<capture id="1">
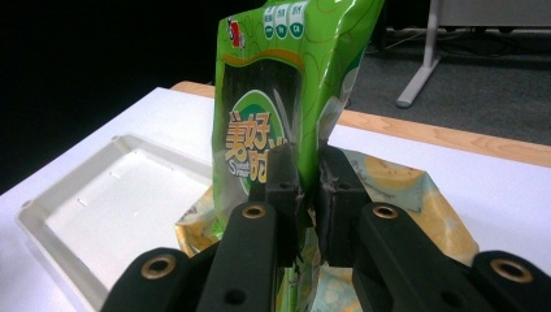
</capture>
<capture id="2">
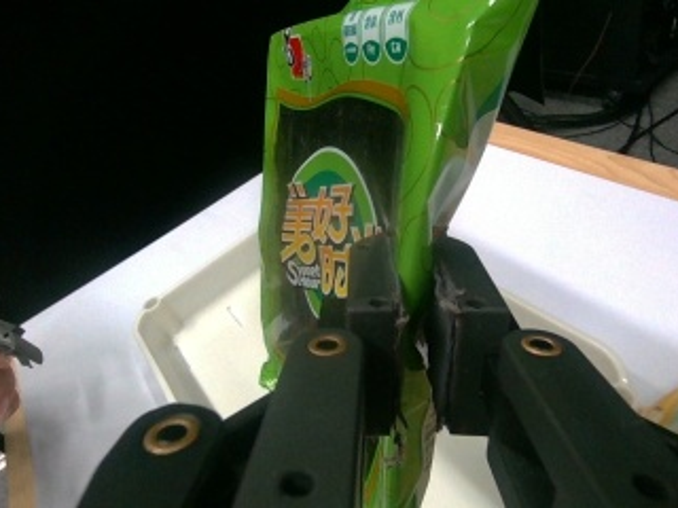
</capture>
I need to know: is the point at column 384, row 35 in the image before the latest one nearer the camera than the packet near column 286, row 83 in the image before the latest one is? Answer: no
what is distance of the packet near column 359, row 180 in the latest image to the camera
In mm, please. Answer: Looks like 117 mm.
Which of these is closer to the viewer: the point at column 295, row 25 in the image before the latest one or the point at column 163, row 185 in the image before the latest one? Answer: The point at column 295, row 25 in the image before the latest one is closer.
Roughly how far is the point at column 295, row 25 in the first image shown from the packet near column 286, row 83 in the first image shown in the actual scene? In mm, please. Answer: approx 20 mm
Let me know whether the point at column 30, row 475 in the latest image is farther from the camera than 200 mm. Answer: yes
